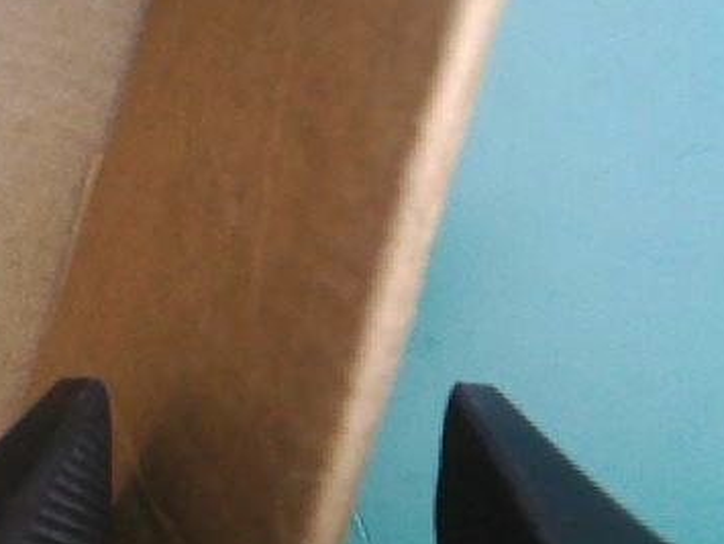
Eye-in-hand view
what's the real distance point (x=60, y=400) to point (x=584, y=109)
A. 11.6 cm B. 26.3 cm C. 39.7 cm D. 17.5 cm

A

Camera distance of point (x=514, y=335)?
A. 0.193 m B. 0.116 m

A

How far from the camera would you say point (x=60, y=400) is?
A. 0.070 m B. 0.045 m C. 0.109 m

C

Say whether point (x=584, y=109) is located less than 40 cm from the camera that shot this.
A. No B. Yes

B

